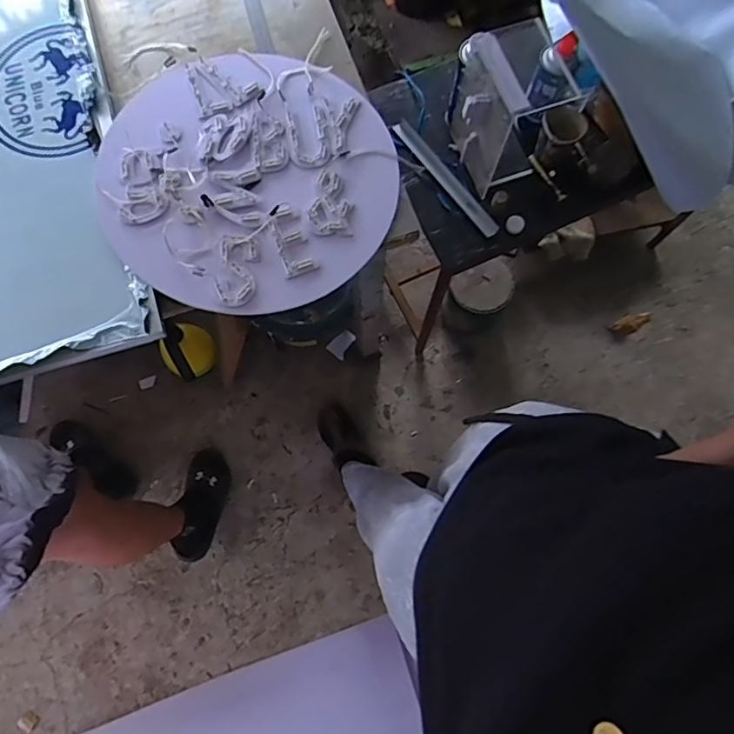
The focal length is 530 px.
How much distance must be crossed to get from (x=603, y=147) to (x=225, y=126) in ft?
2.375

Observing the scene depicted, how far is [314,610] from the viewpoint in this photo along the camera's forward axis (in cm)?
139.2

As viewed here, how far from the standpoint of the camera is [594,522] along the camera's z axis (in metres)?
0.333

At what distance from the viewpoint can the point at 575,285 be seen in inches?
63.21

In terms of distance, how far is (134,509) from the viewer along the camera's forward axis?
3.540ft

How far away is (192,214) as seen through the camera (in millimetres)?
788

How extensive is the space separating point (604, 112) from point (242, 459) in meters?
1.196

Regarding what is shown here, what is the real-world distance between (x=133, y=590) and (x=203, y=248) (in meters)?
1.059

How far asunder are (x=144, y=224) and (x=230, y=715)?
44.13 inches

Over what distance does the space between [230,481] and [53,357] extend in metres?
0.785

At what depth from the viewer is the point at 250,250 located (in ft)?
2.570

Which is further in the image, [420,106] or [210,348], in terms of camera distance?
[210,348]

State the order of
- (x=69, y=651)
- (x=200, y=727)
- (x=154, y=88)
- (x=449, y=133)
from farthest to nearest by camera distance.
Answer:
1. (x=69, y=651)
2. (x=200, y=727)
3. (x=449, y=133)
4. (x=154, y=88)

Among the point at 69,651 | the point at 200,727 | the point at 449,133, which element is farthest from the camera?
the point at 69,651

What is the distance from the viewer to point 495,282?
142.5 cm

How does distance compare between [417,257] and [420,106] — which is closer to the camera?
[420,106]

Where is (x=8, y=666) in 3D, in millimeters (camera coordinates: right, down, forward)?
(-919, 767, 1368)

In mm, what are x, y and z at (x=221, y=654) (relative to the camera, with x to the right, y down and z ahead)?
(-372, 733, 1363)

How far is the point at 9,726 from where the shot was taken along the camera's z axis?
4.369 feet

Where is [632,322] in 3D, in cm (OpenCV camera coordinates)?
(79.6, -13.4, 160.1)

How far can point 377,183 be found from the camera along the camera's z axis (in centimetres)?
82.7

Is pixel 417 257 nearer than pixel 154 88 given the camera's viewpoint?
No

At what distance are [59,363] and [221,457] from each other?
76.5 cm
